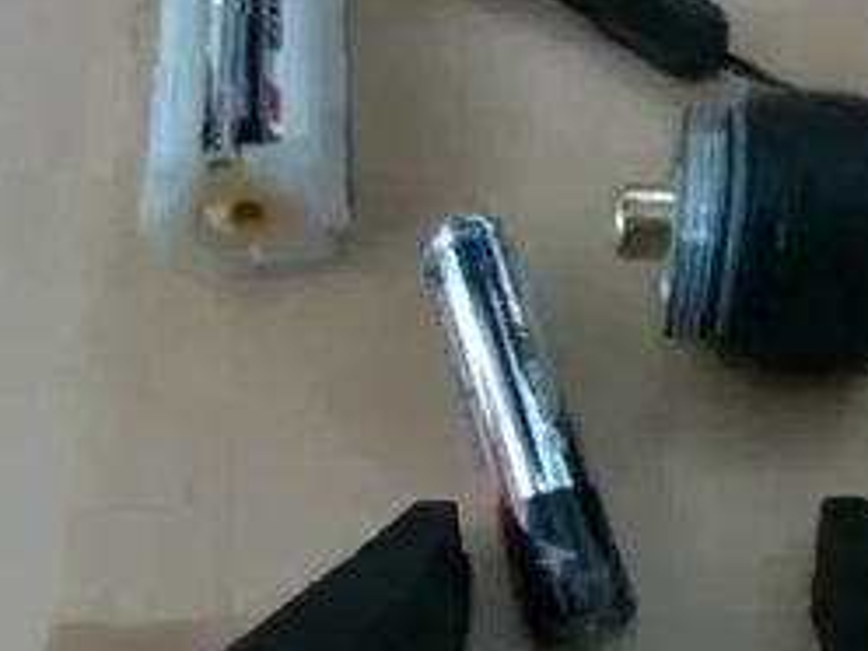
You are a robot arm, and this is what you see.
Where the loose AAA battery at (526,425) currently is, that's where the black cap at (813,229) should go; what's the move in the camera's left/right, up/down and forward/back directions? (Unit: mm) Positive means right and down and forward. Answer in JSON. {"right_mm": -24, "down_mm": 17, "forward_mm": 9}
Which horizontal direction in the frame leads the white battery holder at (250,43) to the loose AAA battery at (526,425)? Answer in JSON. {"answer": "right"}
